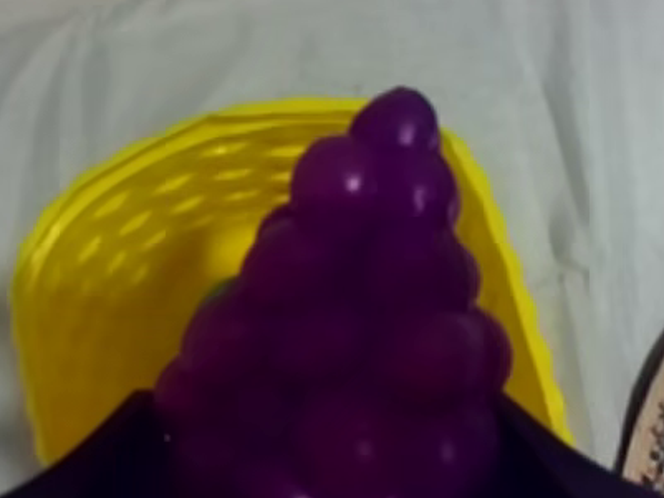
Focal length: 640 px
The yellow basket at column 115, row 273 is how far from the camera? 11.0 inches
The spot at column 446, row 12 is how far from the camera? 15.2 inches
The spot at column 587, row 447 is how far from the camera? 12.7 inches
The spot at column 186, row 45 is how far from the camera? 15.1 inches
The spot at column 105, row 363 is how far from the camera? 10.7 inches
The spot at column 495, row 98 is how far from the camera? 14.6 inches
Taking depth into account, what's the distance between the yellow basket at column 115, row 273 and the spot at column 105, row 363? 1.6 inches
